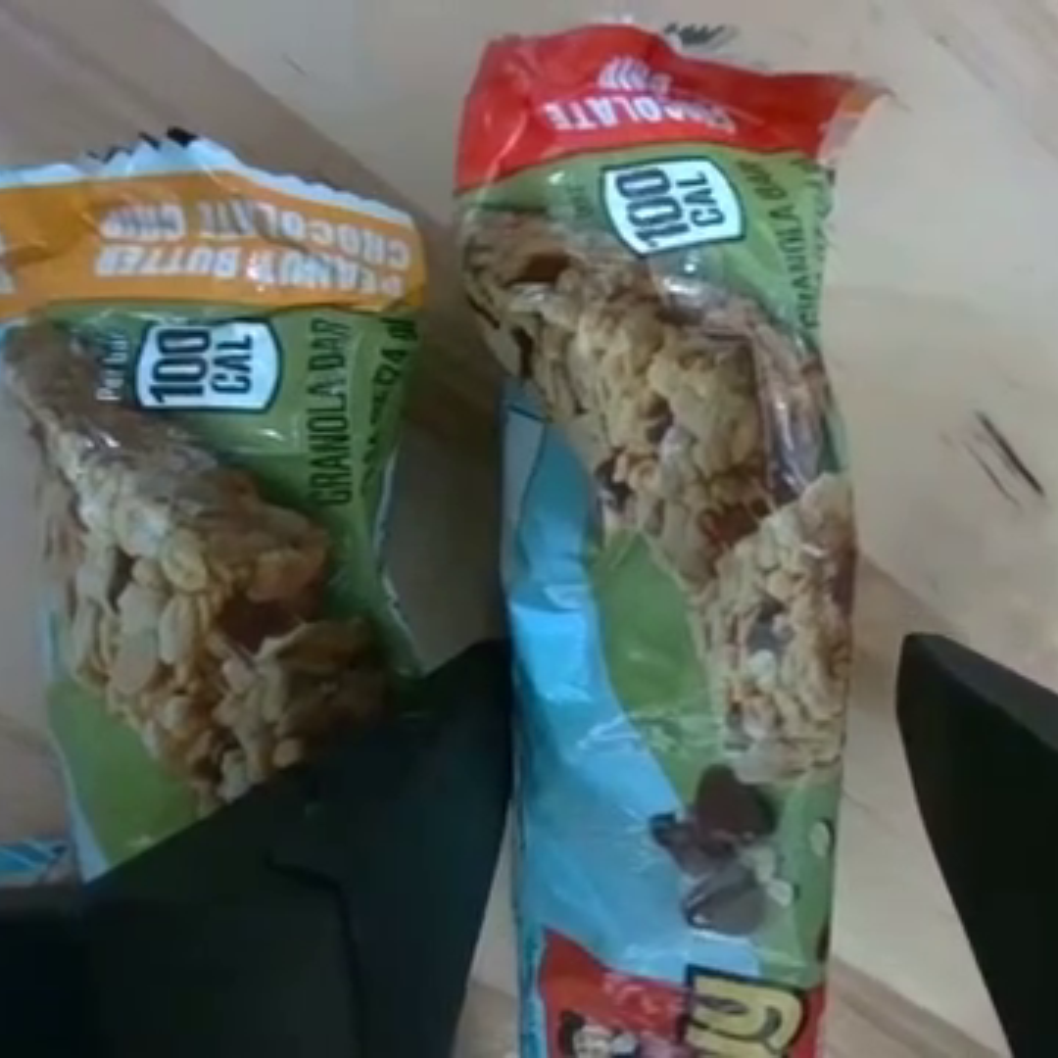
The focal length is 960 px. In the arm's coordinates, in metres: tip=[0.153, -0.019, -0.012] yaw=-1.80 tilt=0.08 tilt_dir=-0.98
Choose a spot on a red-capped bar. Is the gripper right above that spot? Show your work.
Red-capped bar: at (671, 530)
Going straight down, the gripper lands at: (728, 687)
Gap right in the image ≈ -0.009 m
Gap up in the image ≈ 0.027 m
Image right, in the arm's axes = (cos(yaw), sin(yaw)) = (cos(-1.80), sin(-1.80)) = (-0.227, -0.974)
Image up, in the arm's axes = (-sin(yaw), cos(yaw)) = (0.974, -0.227)
Move = gap right * image right + gap up * image up = -0.009 * (-0.227, -0.974) + 0.027 * (0.974, -0.227) = (0.028, 0.003) m
Goal = tip + move = (0.153, -0.019) + (0.028, 0.003) = (0.181, -0.016) m
Distance to move = sqrt(0.028^2 + 0.003^2) = 0.028 m
Lined up (within 0.02 m)? 0.028 >= 0.02, so no
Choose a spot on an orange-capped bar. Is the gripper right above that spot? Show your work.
Orange-capped bar: at (183, 483)
Going straight down, the gripper lands at: (728, 687)
Gap right in the image ≈ -0.049 m
Gap up in the image ≈ 0.031 m
Image right, in the arm's axes = (cos(yaw), sin(yaw)) = (cos(-1.80), sin(-1.80)) = (-0.227, -0.974)
Image up, in the arm's axes = (-sin(yaw), cos(yaw)) = (0.974, -0.227)
Move = gap right * image right + gap up * image up = -0.049 * (-0.227, -0.974) + 0.031 * (0.974, -0.227) = (0.041, 0.041) m
Goal = tip + move = (0.153, -0.019) + (0.041, 0.041) = (0.194, 0.022) m
Distance to move = sqrt(0.041^2 + 0.041^2) = 0.058 m
Lined up (within 0.02 m)? 0.058 >= 0.02, so no
